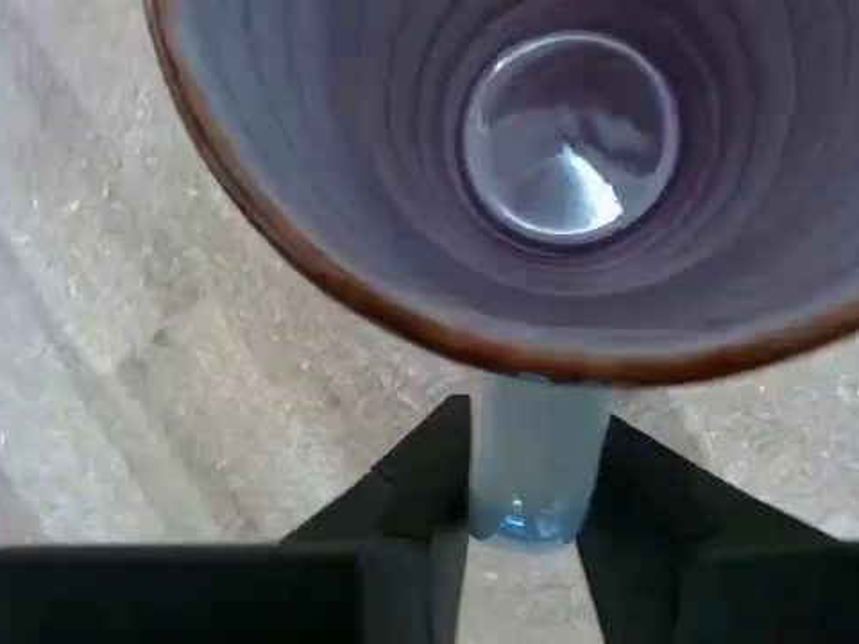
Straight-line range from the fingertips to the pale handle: 3 cm.
